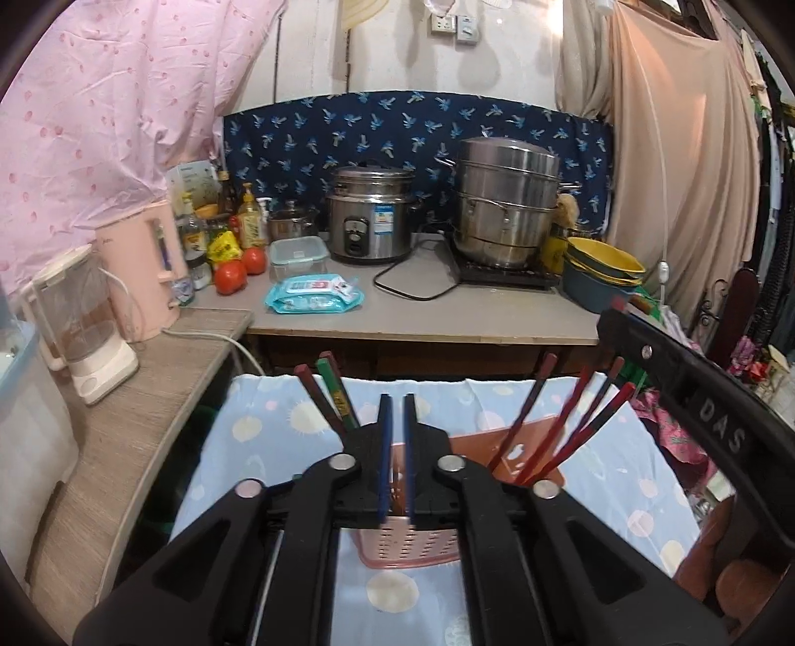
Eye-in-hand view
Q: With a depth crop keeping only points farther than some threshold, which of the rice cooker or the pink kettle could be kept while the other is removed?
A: The rice cooker.
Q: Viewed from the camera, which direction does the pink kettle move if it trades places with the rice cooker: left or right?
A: Right.
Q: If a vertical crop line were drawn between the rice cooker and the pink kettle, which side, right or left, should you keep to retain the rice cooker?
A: Right.
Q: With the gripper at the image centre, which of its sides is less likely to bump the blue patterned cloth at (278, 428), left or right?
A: Right.
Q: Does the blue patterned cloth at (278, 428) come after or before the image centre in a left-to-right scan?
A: Before.
